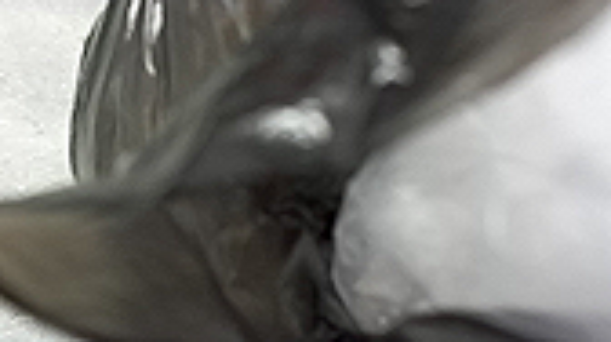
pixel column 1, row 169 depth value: 48.3 centimetres
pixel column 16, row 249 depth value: 10.6 centimetres
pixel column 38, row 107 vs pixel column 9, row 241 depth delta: 38.1 centimetres
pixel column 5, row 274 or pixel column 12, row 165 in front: pixel column 5, row 274
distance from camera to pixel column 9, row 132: 47.8 centimetres
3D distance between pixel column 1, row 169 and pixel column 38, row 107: 10.5 centimetres
